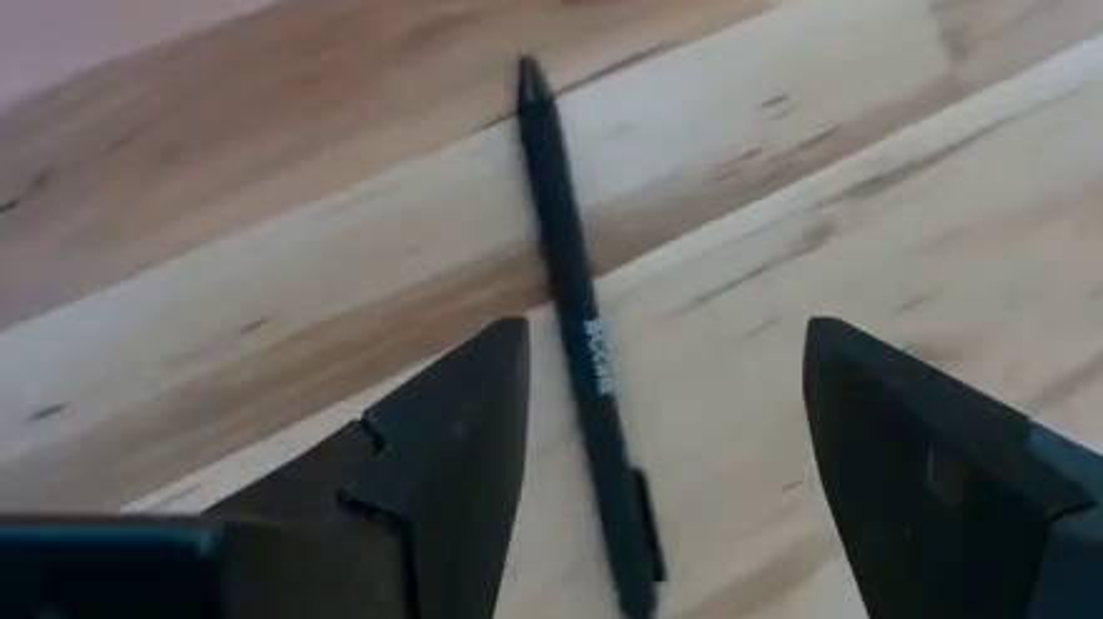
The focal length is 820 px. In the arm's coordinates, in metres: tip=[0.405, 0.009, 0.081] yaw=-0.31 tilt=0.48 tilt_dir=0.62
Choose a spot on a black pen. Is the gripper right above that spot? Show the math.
Black pen: pixel (615, 474)
Going straight down, the gripper lands at: (538, 308)
Gap right in the image ≈ 0.018 m
Gap up in the image ≈ -0.040 m
Image right, in the arm's axes = (cos(yaw), sin(yaw)) = (cos(-0.31), sin(-0.31)) = (0.952, -0.305)
Image up, in the arm's axes = (-sin(yaw), cos(yaw)) = (0.305, 0.952)
Move = gap right * image right + gap up * image up = 0.018 * (0.952, -0.305) + (-0.040) * (0.305, 0.952) = (0.005, -0.044) m
New position = tip + move = (0.405, 0.009) + (0.005, -0.044) = (0.410, -0.035) m
Distance to move = sqrt(0.005^2 + (-0.044)^2) = 0.044 m
Lined up (within 0.02 m)? 0.044 >= 0.02, so no
